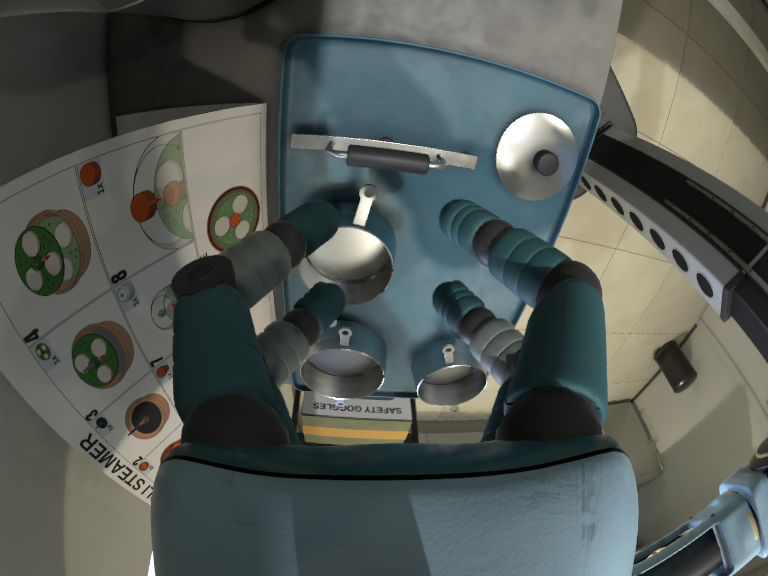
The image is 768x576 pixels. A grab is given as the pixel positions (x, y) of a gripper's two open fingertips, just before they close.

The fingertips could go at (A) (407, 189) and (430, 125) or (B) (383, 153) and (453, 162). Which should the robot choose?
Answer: A

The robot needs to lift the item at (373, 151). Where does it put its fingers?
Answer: [[383, 173], [390, 131]]

